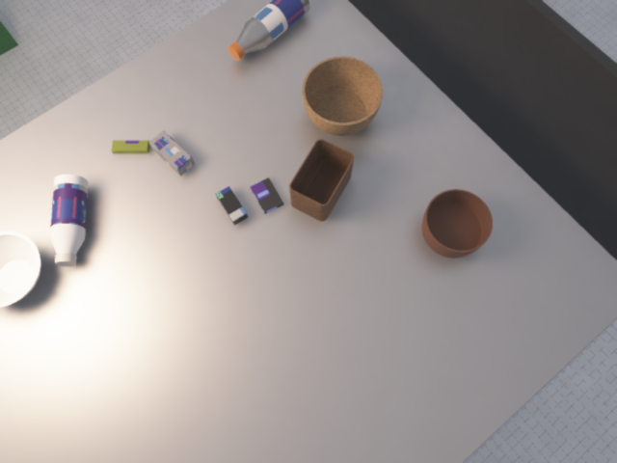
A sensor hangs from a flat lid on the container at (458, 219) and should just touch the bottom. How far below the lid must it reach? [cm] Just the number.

4.1

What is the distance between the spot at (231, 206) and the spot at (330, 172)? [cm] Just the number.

17.6

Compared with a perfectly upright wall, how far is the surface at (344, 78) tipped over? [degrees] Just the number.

22

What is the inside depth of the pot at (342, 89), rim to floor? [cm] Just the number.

6.4

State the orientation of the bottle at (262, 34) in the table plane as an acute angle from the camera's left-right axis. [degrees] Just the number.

47

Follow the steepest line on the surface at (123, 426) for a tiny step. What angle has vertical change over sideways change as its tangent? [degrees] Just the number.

0

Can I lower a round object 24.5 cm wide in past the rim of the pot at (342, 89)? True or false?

False

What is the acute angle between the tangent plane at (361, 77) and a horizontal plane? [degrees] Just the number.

76

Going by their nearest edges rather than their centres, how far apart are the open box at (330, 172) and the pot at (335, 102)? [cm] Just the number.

3.2

